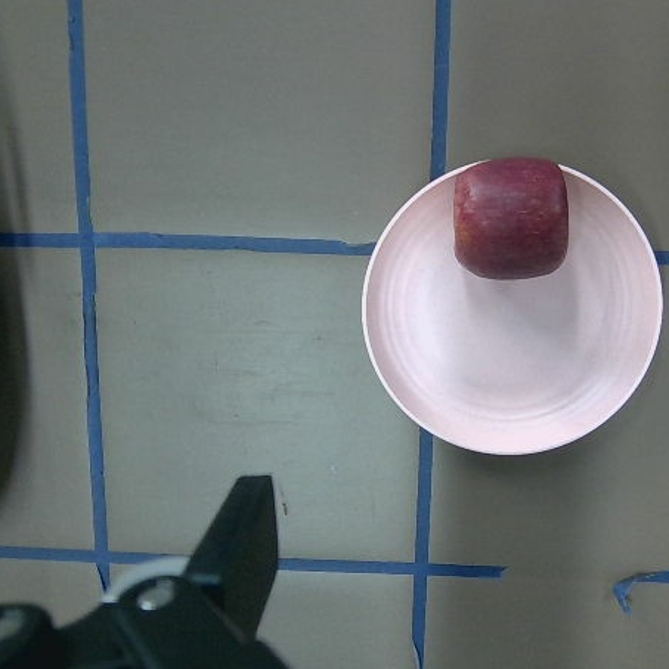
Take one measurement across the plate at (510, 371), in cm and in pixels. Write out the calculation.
True size: about 19.5 cm
Edges: (362, 309), (662, 309)
Apparent size = 662 - 362 = 300 px
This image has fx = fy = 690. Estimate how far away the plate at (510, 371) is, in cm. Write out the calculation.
Distance from the camera = focal length * true size / apparent size = 690 * 19.5 / 300 = 44.9 cm
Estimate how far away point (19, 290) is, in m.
0.480
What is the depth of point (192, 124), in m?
0.459
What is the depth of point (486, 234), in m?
0.393
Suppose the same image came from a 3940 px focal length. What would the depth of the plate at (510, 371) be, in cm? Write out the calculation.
Distance from the camera = focal length * true size / apparent size = 3940 * 19.5 / 300 = 256.1 cm
